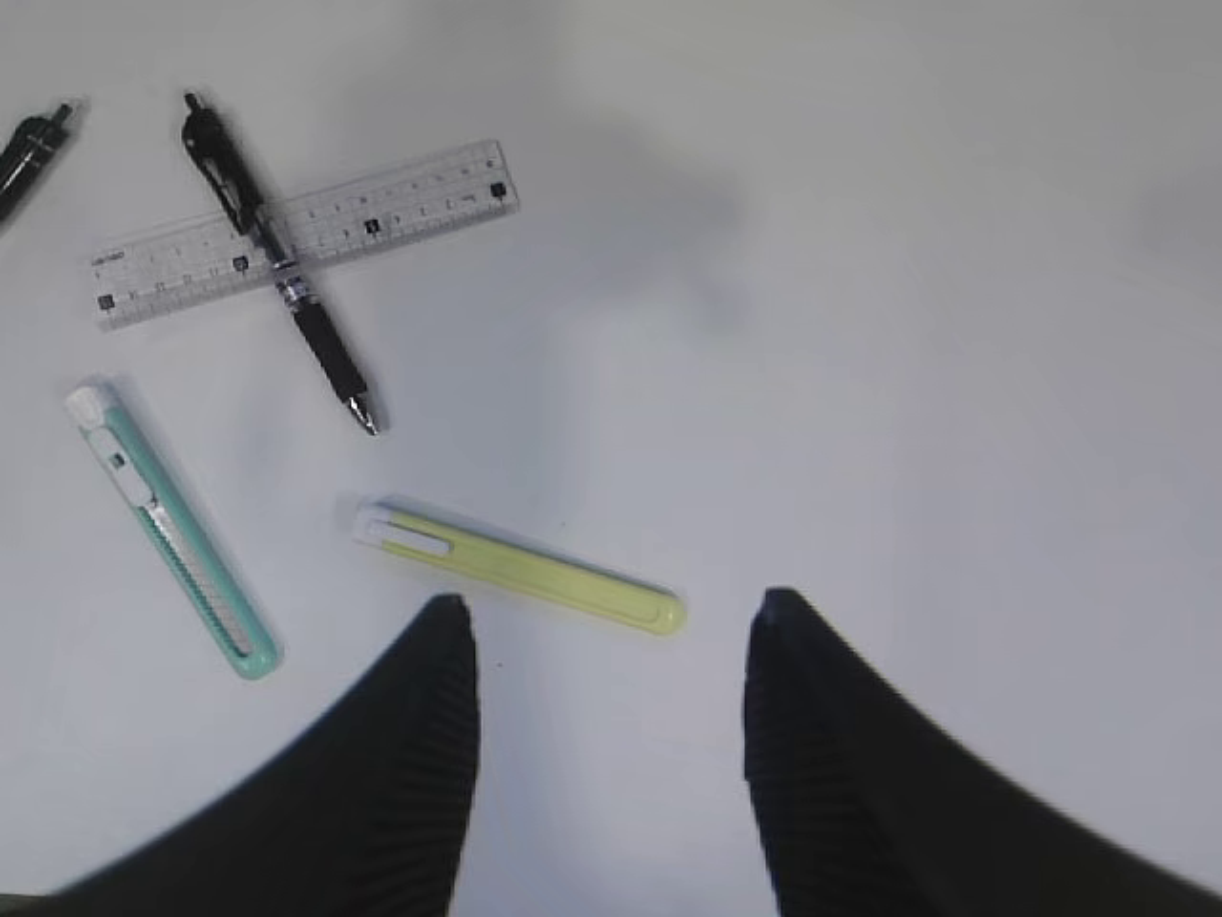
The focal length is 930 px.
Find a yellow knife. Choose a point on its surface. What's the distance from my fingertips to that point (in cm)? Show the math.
Where the fingertips would meet: at (605, 618), depth: about 12.1 cm
Yellow knife: at (518, 568), depth: about 35.2 cm
Ahead = object depth - fingertip depth = 35.2 - 12.1 = 23.1 cm
Right of the fingertips: about -3.5 cm
Down from the fingertips: about 3.0 cm
Total distance = sqrt(ahead^2 + right^2 + down^2) = sqrt(23.1^2 + (-3.5)^2 + 3.0^2) = 23.6 cm
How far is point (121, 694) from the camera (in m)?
0.366
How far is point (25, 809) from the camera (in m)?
0.368
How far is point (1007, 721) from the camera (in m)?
0.357
